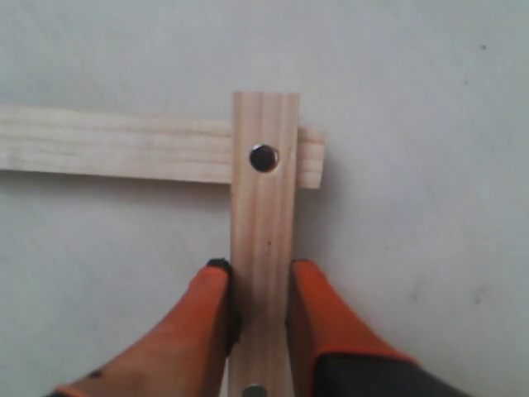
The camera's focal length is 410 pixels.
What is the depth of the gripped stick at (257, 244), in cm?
10.8
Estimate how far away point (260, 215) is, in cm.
10.6
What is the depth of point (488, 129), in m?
0.148
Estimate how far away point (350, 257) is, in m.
0.151
